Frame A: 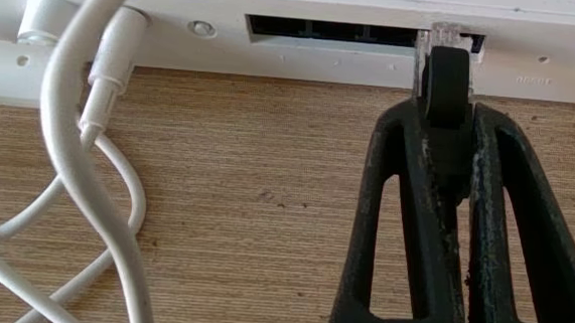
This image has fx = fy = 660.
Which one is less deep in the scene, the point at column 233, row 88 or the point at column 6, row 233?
point at column 6, row 233
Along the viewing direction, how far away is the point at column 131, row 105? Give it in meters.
0.205
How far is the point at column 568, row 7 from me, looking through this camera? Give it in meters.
0.157
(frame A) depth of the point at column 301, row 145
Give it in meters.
0.192
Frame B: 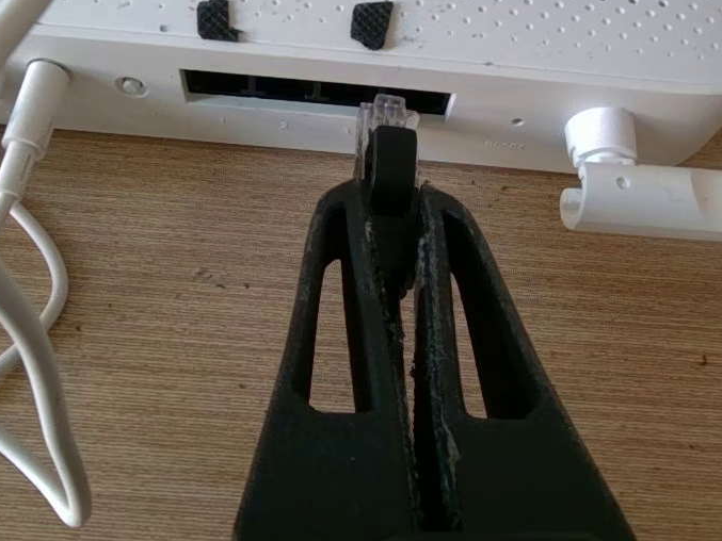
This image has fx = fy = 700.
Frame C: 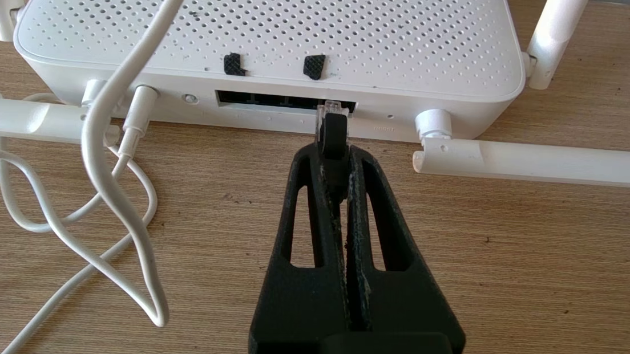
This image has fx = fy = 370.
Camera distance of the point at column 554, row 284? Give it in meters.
0.167
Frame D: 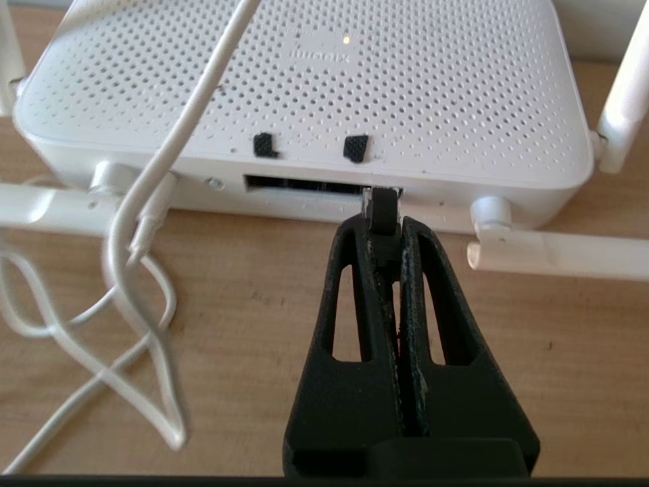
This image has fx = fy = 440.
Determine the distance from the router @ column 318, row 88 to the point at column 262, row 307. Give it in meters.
0.094
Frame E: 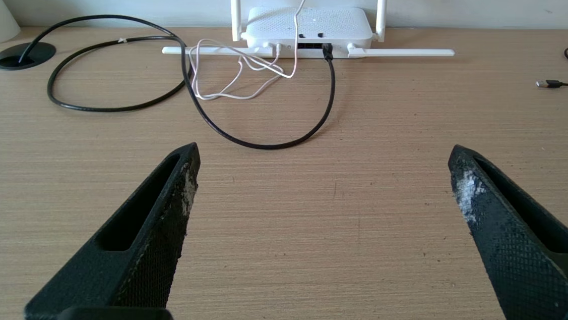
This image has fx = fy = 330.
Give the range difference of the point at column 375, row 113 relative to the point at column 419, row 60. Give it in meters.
-0.086
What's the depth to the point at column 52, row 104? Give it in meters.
0.466
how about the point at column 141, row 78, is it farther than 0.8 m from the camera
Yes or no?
no
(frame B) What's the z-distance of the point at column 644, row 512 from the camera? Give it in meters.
0.157
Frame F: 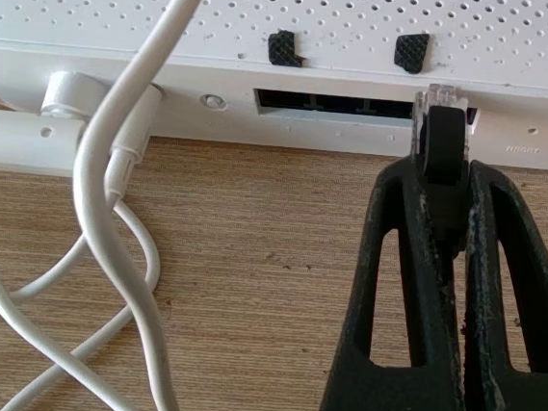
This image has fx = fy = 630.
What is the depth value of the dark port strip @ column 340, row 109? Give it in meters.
0.187
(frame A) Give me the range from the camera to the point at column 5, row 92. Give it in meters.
0.173
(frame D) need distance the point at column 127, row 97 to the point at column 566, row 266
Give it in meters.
0.190
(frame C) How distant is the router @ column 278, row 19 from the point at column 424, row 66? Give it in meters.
0.071
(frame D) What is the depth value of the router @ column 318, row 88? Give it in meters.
0.186
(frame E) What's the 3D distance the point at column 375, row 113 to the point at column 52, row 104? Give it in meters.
0.444
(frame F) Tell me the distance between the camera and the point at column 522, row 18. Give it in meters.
0.170
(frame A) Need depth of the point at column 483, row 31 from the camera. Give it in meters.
0.165
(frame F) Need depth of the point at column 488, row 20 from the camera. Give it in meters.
0.171
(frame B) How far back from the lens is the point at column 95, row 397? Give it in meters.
0.157
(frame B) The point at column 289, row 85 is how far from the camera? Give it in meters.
0.168
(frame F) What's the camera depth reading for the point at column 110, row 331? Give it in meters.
0.182
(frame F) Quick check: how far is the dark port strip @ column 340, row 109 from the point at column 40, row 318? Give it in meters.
0.103
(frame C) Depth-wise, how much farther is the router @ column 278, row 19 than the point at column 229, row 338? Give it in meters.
0.025
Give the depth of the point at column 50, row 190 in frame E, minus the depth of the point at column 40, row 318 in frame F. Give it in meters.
0.174
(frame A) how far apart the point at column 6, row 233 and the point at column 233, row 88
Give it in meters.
0.072
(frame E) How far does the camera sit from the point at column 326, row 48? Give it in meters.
0.518
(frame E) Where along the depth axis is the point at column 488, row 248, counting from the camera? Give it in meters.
0.091
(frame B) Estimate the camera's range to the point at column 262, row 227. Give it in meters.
0.177
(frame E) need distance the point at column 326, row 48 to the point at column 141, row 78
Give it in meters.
0.287
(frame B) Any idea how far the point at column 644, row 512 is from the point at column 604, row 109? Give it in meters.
0.091
